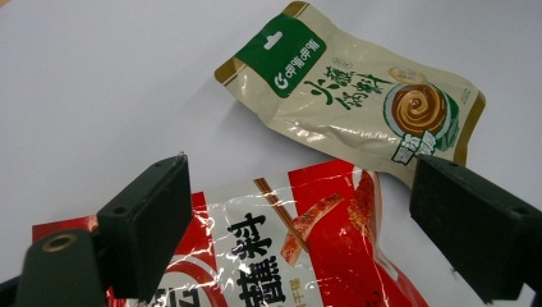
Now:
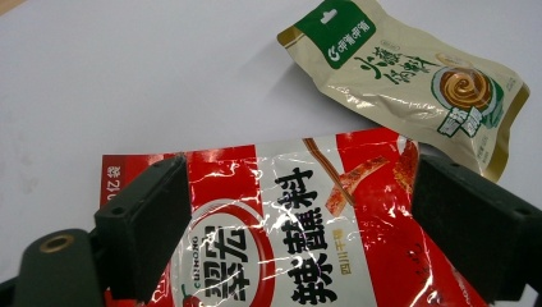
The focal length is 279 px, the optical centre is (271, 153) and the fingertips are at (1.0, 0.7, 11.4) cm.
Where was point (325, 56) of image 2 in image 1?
[271, 86]
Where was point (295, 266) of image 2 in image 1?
out of view
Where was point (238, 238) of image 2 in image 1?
[191, 299]
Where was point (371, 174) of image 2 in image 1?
[325, 216]
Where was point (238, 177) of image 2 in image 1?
[188, 228]
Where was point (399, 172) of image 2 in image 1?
[354, 210]
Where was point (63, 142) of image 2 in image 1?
out of view
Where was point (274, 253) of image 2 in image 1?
out of view
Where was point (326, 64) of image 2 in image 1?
[273, 95]
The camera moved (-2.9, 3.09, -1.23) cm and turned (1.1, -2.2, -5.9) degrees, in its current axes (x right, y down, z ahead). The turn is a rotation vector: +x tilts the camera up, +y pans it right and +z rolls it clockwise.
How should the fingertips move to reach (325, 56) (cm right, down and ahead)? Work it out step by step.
Same point in image 1: (271, 86)
Lens distortion: small
Corrected for the turn = (271, 86) rotated by (-1.1, 2.2, 5.9) degrees = (288, 92)
Disparity in x = 288 - 325 = -37 px
Pixels from centre = 288 - 271 = 17 px
Depth = (focal length * move right - pixels from centre * move ahead) / disparity = (279 * (-2.9) - 17 * (-1.23)) / (-37) = (-809.1 - (-20.91)) / (-37) = -788.19 / (-37) = 21.3 cm
Right of the camera = (x - centre x) * depth / focal length = (325 - 271) * 21.3 / 279 = 4.1 cm
Down from the camera = (y - centre y) * depth / focal length = (56 - 153) * 21.3 / 279 = -7.4 cm
From the fingertips = (right, down, depth) - fingertips = (4.1, -7.4, 21.3) - (1.0, 0.7, 11.4) = (3.1, -8.1, 9.9) cm
Between the fingers? no
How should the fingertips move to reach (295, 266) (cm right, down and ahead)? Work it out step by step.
Same point in image 1: out of view, so can't triangulate
Depth by eye: about 16.9 cm
Right of the camera = (x - centre x) * depth / focal length = (295 - 271) * 16.9 / 279 = 1.5 cm
Down from the camera = (y - centre y) * depth / focal length = (266 - 153) * 16.9 / 279 = 6.8 cm
From the fingertips = (right, down, depth) - fingertips = (1.5, 6.8, 16.9) - (1.0, 0.7, 11.4) = (0.5, 6.1, 5.5) cm
Between the fingers? no
